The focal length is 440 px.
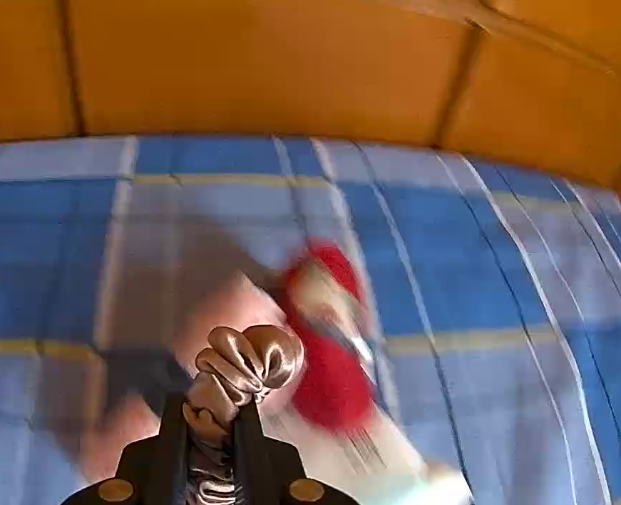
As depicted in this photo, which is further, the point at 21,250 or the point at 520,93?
the point at 520,93

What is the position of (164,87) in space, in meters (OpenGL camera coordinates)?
(-0.128, 0.156, -0.369)

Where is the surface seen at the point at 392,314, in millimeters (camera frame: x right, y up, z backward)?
(57, -42, -297)

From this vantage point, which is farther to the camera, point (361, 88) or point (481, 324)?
point (361, 88)

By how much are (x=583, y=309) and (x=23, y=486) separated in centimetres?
45.1

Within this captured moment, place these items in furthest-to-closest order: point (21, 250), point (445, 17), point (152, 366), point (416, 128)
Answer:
1. point (416, 128)
2. point (445, 17)
3. point (21, 250)
4. point (152, 366)

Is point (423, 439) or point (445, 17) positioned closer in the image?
point (423, 439)

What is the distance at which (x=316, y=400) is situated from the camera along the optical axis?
7.59 inches

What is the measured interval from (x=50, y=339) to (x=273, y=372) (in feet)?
0.611

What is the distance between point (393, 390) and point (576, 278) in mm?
254

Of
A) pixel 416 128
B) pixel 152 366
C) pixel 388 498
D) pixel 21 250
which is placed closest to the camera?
pixel 388 498

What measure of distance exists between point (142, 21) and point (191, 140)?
0.394 ft

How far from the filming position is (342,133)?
1.475 ft

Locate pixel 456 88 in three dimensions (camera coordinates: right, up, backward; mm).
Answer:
(163, 174, -430)

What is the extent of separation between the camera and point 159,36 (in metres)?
0.332

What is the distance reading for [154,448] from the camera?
83 mm

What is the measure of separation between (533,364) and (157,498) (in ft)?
1.009

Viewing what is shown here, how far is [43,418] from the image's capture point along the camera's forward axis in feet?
0.631

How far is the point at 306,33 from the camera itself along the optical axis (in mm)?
361

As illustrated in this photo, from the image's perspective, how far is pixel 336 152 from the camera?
413 millimetres

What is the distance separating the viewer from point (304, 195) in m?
0.358

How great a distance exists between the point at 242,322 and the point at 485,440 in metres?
0.179

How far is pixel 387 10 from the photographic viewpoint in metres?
0.356
